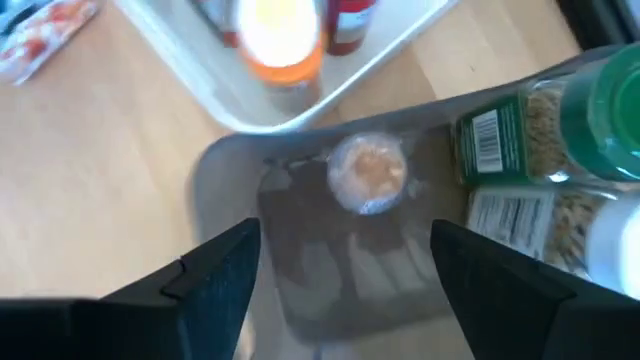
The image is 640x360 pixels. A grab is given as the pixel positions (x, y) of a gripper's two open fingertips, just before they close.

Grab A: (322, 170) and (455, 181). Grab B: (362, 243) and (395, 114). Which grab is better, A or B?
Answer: B

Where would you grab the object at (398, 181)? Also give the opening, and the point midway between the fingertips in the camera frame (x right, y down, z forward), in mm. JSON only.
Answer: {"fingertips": [[352, 120], [372, 227]], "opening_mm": 59, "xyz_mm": [24, -2, 176]}

